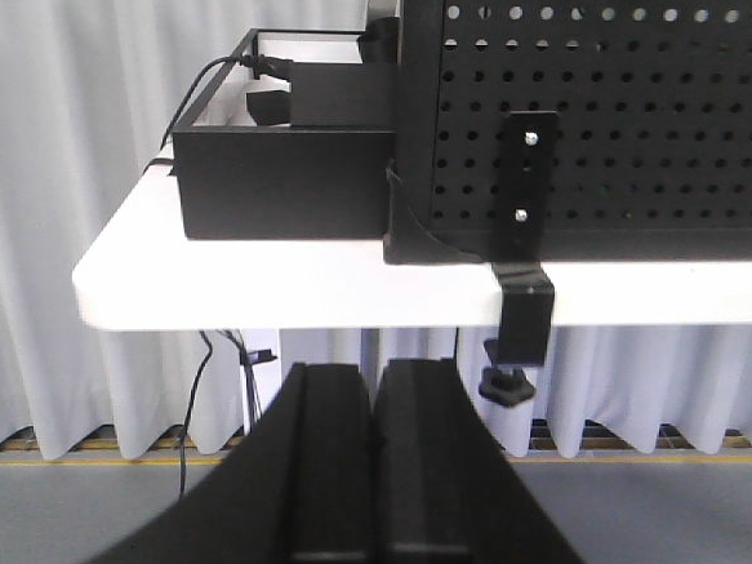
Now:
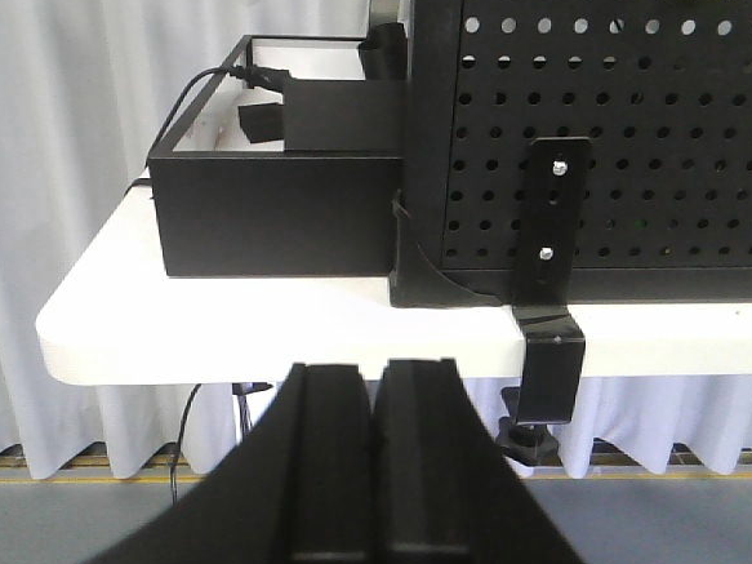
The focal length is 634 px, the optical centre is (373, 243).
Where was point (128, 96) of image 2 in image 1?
[137, 89]
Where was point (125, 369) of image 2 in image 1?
[152, 316]
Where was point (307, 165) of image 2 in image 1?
[311, 139]
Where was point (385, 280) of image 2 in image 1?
[379, 242]
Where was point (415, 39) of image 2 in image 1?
[405, 25]
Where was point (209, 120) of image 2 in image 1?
[219, 107]
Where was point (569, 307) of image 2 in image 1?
[542, 264]
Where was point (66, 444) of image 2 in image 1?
[76, 426]
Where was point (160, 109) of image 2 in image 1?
[170, 102]
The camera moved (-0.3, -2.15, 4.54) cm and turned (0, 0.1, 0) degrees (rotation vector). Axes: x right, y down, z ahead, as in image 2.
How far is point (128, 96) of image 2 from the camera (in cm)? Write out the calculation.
Match in image 1: (137, 89)
Lens distortion: small
With the camera's turn undone = (137, 89) rotated by (0, -0.1, 0) degrees = (136, 89)
Shift in x = 136 - 128 = 8 px, too small to triangulate
Depth by eye ≈ 103.6 cm
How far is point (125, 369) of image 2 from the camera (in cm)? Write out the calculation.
Match in image 1: (152, 316)
Lens distortion: small
With the camera's turn undone = (152, 316) rotated by (0, -0.1, 0) degrees = (151, 316)
Shift in y = 316 - 369 = -53 px
Pixels from centre = 316 - 243 = 73 px
Depth = (focal length * move down - pixels from centre * move ahead) / shift = (634 * (-2.15) - 73 * 4.54) / (-53) = (-1363.1 - 331.42) / (-53) = -1694.52 / (-53) = 32.0 cm
